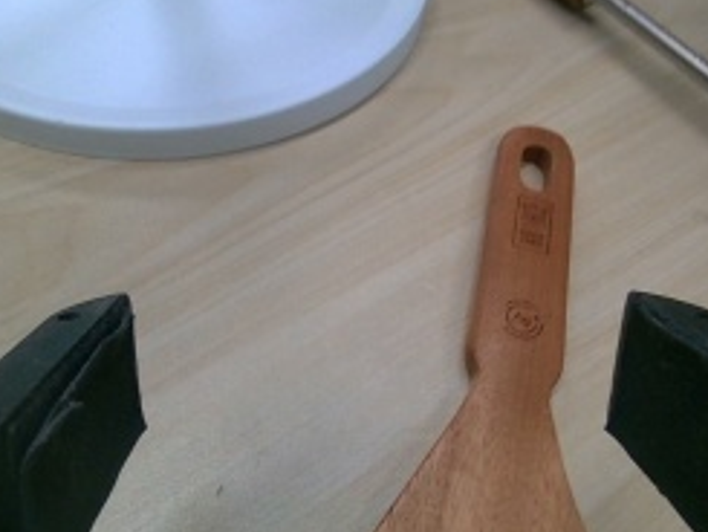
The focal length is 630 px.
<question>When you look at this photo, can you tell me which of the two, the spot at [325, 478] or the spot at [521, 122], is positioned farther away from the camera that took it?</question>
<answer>The spot at [521, 122] sits farther back.</answer>
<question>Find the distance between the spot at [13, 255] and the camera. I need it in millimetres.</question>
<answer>Looks like 169 millimetres.</answer>
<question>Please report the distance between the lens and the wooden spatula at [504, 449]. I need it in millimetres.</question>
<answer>151 millimetres, roughly.</answer>
